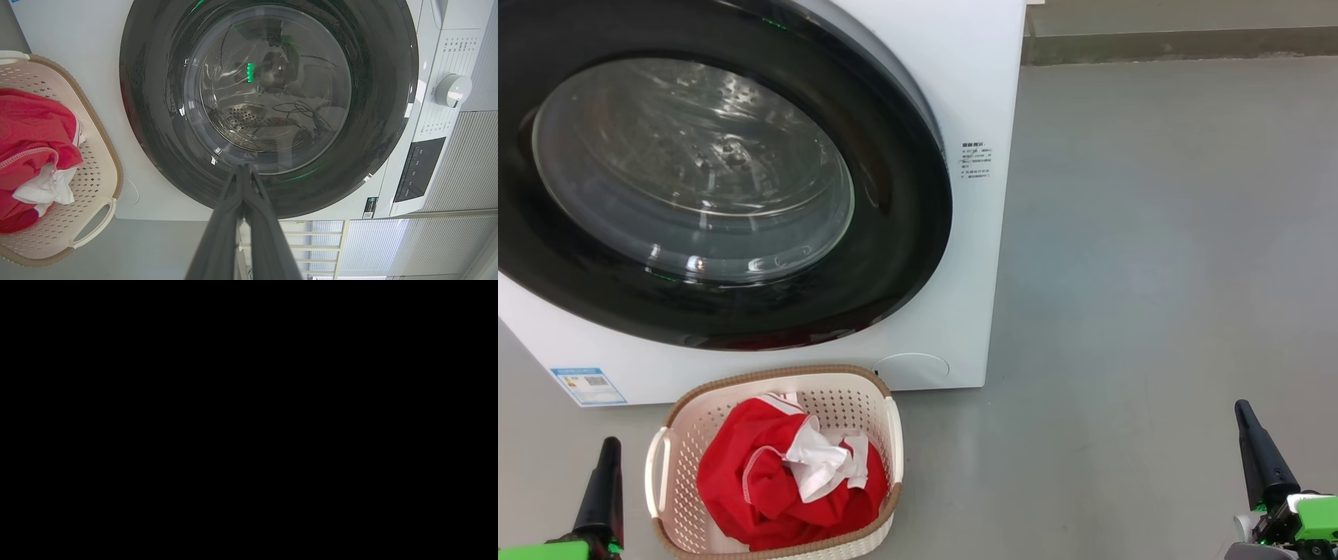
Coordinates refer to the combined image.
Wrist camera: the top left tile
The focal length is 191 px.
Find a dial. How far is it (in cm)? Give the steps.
Pixel: (453, 89)
Endpoints: (449, 106), (456, 74)
Span in pixels = √((456 - 449)² + (106 - 74)²) = 33 px
True span ≈ 5.0 cm
Distance from the camera = focal length × true span / span in pixels = 191 × 5.0 / 33 = 28.9 cm
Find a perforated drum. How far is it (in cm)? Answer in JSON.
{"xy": [249, 120], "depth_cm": 37.6}
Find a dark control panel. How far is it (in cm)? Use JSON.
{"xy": [418, 170], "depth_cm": 36.2}
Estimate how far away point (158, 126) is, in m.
0.324
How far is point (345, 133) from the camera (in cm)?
32.8
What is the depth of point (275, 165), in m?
0.379
